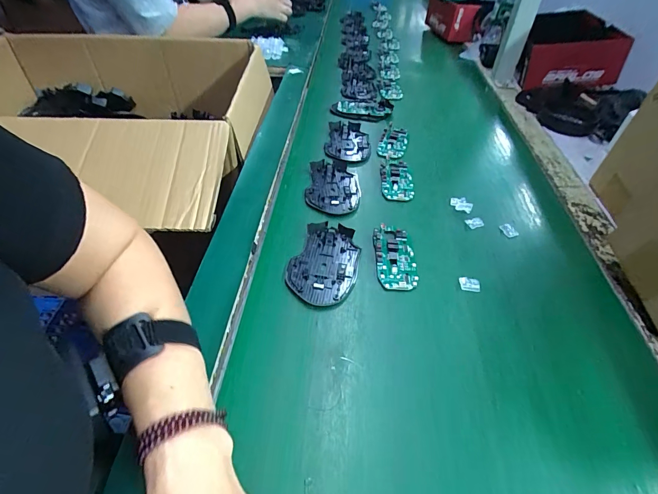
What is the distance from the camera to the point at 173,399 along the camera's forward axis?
0.757 ft

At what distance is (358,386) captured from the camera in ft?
1.046

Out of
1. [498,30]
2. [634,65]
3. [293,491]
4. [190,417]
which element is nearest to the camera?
[190,417]

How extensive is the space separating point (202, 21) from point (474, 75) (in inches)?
22.62

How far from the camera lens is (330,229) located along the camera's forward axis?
0.439 meters

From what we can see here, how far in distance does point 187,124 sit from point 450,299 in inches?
15.03

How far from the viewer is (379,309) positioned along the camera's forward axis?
1.229 ft

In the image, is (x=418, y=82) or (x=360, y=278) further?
(x=418, y=82)

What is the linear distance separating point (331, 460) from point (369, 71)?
0.654m

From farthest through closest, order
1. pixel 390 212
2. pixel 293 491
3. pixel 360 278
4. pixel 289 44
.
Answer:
pixel 289 44 → pixel 390 212 → pixel 360 278 → pixel 293 491

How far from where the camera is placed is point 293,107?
0.620 m

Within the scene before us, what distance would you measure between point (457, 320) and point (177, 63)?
613 millimetres

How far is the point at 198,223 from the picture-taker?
16.13 inches

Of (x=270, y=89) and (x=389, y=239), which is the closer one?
(x=389, y=239)

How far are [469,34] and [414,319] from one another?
2.614 feet

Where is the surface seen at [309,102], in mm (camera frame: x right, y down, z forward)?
(-34, -254, 640)

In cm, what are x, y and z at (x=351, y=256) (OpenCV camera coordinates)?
(2.6, 1.1, 41.9)

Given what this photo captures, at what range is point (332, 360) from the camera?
333 mm

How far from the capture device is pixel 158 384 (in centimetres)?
23.4

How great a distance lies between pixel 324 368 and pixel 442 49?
0.812 metres

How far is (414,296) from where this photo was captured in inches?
15.20

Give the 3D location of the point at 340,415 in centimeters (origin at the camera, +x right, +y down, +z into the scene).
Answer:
(0.9, 13.9, 30.0)

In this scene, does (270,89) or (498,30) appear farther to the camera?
(498,30)
